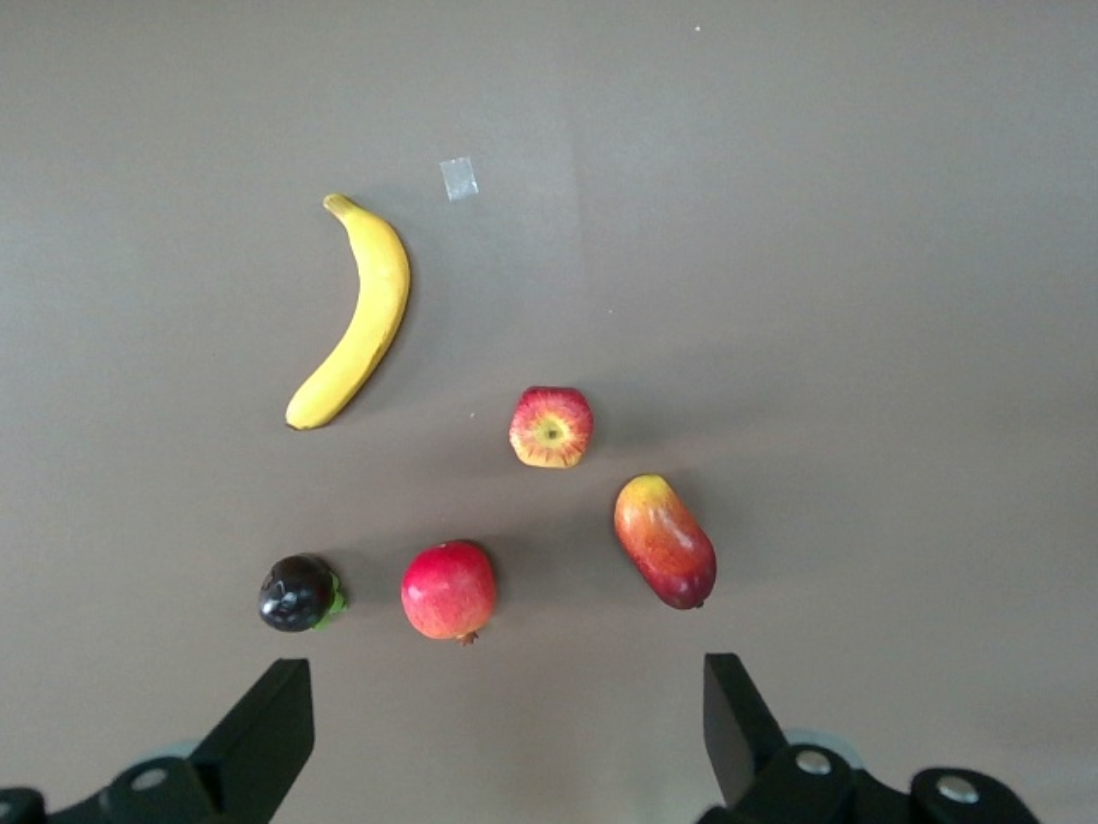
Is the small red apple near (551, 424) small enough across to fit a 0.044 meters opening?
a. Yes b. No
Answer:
b. No
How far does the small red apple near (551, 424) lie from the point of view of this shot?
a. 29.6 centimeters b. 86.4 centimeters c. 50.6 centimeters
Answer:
c. 50.6 centimeters
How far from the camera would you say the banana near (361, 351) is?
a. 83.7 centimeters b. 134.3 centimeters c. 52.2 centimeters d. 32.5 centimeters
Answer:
c. 52.2 centimeters
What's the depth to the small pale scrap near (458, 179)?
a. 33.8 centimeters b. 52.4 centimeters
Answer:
b. 52.4 centimeters
